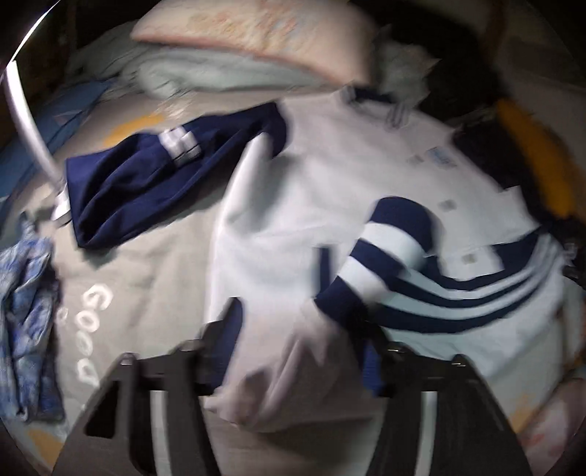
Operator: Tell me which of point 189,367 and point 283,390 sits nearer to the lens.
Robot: point 189,367
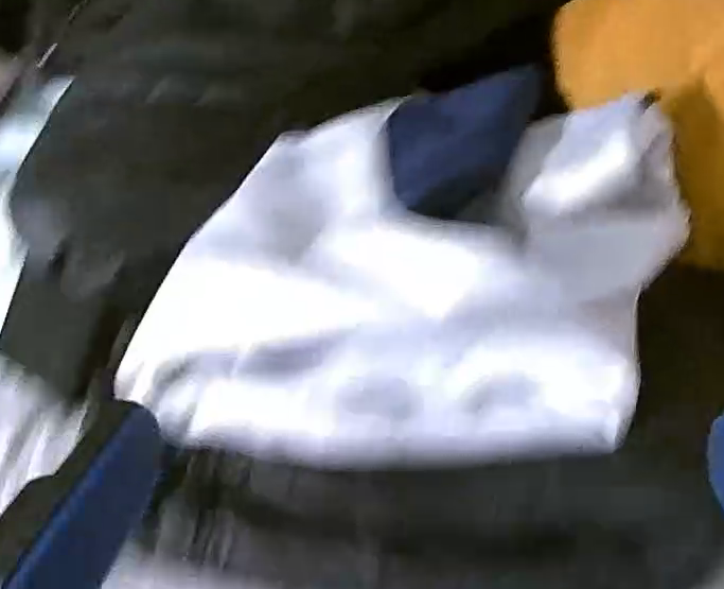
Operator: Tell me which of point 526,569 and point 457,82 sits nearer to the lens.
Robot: point 526,569
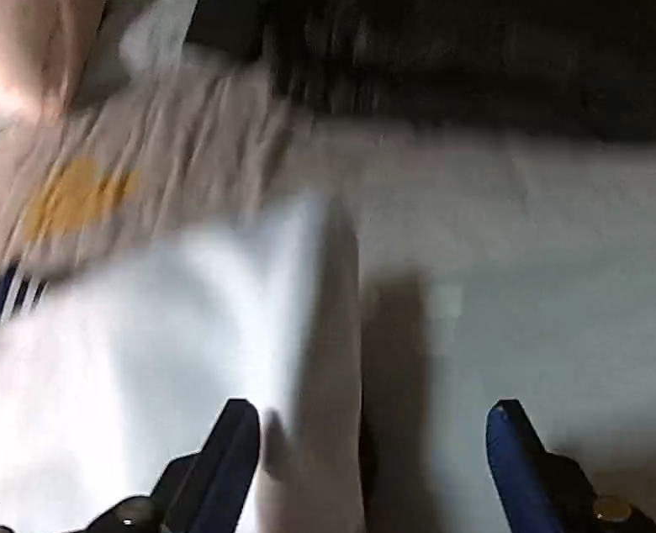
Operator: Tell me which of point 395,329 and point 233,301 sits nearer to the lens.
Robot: point 233,301
